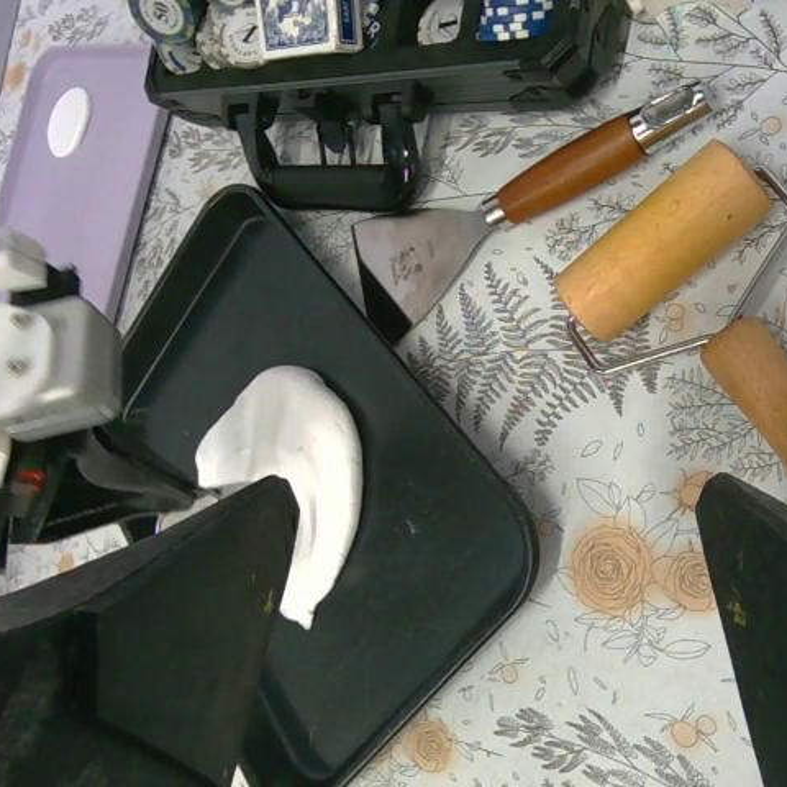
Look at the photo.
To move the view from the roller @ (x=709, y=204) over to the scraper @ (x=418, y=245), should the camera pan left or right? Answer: left
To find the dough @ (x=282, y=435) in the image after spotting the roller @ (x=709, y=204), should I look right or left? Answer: left
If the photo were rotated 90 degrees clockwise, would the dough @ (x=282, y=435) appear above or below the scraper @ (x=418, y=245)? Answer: above
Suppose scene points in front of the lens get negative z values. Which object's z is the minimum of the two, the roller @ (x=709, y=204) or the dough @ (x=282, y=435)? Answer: the dough
